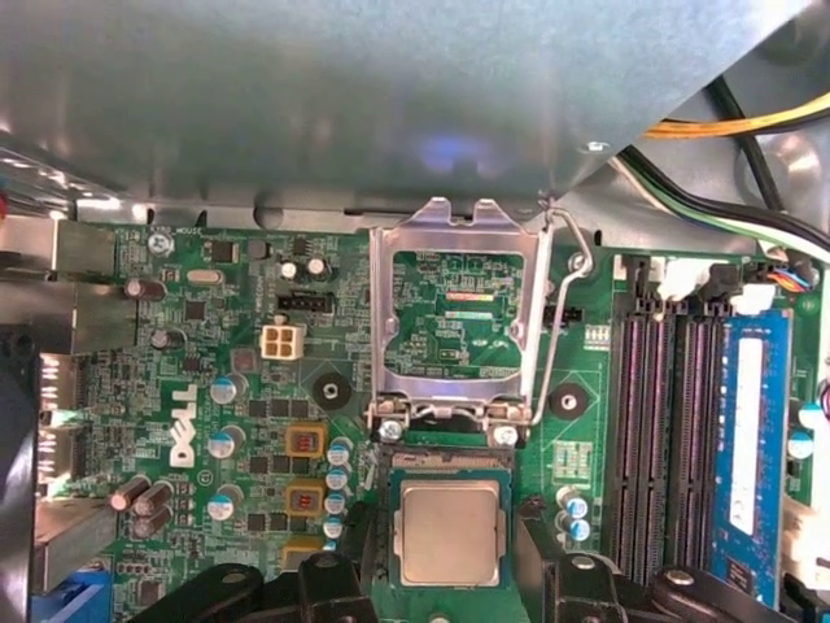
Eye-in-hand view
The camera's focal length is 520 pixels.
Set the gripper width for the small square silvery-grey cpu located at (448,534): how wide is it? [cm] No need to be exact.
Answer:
Around 3 cm.
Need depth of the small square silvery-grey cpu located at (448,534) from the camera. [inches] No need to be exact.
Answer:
Around 6 in.
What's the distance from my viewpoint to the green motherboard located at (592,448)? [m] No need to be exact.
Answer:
Around 0.16 m.
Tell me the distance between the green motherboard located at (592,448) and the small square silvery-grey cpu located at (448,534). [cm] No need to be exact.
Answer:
Around 5 cm.
